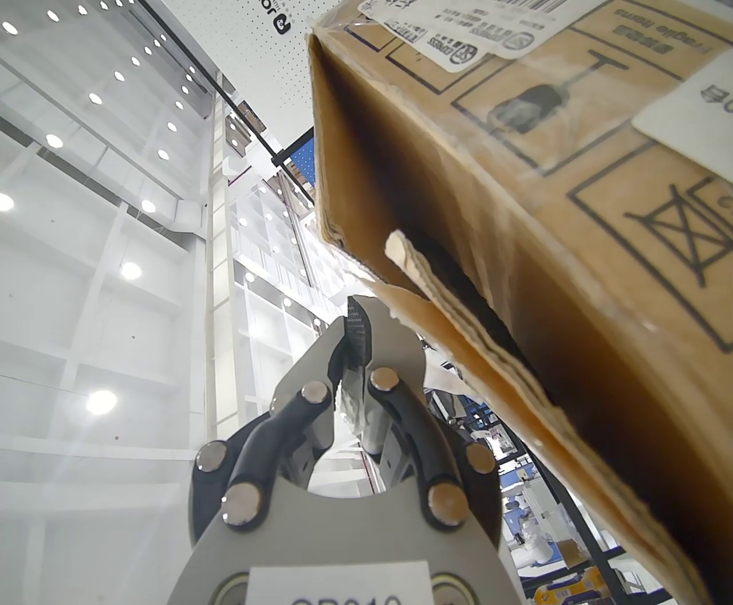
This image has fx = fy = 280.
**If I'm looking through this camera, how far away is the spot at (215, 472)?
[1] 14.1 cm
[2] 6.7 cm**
2

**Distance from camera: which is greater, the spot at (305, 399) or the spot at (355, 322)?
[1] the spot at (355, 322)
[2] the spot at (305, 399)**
1

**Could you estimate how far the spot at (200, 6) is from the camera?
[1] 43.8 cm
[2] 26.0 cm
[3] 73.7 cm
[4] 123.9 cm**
4

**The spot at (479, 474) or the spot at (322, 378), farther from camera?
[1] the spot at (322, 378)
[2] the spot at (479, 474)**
1

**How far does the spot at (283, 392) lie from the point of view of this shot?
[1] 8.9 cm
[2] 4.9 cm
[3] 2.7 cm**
1

